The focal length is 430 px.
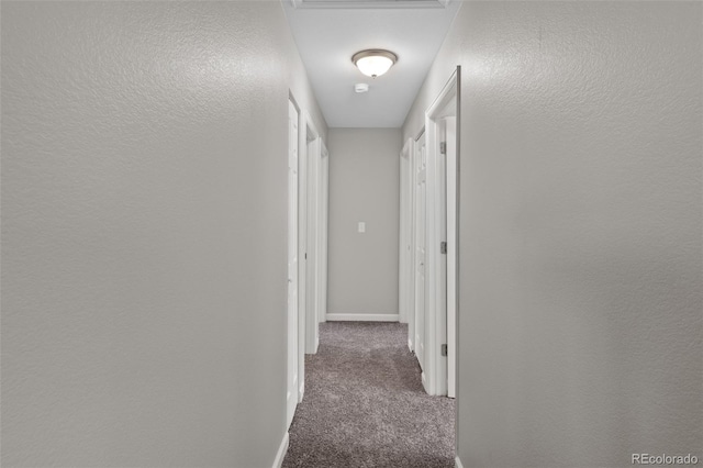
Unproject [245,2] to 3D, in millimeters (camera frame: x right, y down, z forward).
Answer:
(-368, -804, 1504)

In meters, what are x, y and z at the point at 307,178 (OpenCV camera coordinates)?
(-0.36, -0.45, 3.54)

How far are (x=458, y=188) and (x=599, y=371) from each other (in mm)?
1396

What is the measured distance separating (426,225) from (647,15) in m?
2.38

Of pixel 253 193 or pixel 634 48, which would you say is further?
pixel 253 193

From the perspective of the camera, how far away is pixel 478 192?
1.86 m

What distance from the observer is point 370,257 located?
520cm

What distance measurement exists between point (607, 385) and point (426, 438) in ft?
5.73

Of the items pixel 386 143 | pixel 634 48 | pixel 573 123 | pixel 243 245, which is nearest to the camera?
pixel 634 48

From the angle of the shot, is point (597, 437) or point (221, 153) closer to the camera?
point (597, 437)

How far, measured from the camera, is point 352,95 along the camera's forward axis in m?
3.79

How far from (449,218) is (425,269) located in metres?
0.44

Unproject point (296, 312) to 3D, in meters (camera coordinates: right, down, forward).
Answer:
(-0.37, 0.53, 2.92)

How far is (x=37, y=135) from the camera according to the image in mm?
594

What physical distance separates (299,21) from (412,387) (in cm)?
254

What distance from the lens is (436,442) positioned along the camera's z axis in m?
2.42

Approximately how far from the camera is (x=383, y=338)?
14.6 ft

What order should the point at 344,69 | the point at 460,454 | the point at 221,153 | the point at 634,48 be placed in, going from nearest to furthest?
1. the point at 634,48
2. the point at 221,153
3. the point at 460,454
4. the point at 344,69

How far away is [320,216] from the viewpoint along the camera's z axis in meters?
4.77

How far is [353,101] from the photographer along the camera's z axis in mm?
3994

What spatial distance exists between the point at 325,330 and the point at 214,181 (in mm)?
3750

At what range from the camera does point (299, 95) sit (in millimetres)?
2816

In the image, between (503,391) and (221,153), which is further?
(503,391)
